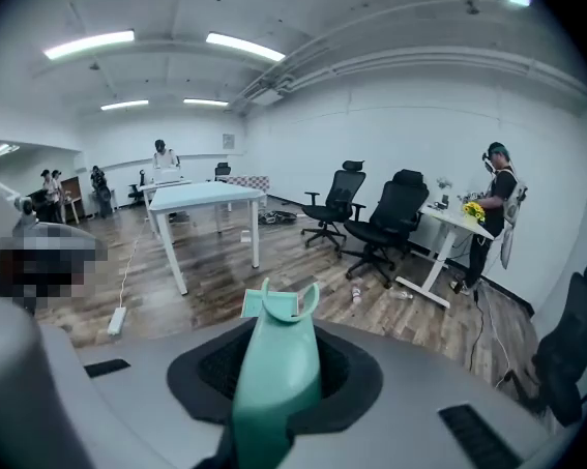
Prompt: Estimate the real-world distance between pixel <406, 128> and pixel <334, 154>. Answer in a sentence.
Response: Measured in 3D, the distance from pixel <406, 128> to pixel <334, 154> is 1.37 meters.

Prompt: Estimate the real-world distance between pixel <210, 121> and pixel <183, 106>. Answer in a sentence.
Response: Measured in 3D, the distance from pixel <210, 121> to pixel <183, 106> is 1.03 meters.

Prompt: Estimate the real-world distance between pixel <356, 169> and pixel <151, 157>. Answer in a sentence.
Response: Measured in 3D, the distance from pixel <356, 169> to pixel <151, 157> is 5.56 meters.

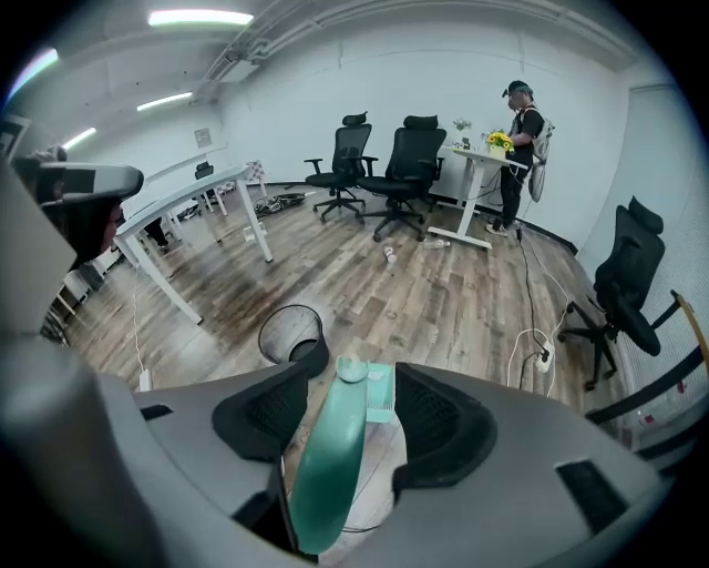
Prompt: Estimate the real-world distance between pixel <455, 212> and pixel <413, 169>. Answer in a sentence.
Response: Measured in 3D, the distance from pixel <455, 212> to pixel <413, 169> is 0.95 meters.

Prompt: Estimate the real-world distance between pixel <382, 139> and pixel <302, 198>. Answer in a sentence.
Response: Measured in 3D, the distance from pixel <382, 139> to pixel <302, 198> is 1.48 meters.

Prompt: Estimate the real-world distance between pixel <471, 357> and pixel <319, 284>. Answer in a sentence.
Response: Measured in 3D, the distance from pixel <471, 357> to pixel <319, 284> is 0.95 meters.

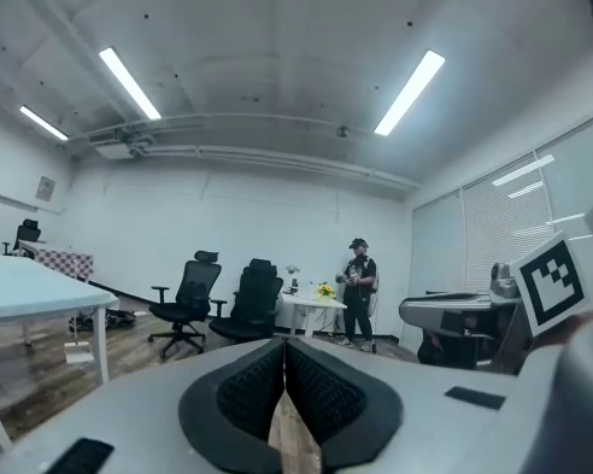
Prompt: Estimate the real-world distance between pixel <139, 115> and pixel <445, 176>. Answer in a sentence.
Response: Measured in 3D, the distance from pixel <139, 115> to pixel <445, 176> is 5.24 meters.

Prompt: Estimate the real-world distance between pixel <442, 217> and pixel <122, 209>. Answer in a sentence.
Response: Measured in 3D, the distance from pixel <442, 217> to pixel <122, 209> is 5.69 meters.

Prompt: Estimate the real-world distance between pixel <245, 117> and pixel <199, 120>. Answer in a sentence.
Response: Measured in 3D, the distance from pixel <245, 117> to pixel <199, 120> is 0.81 meters.

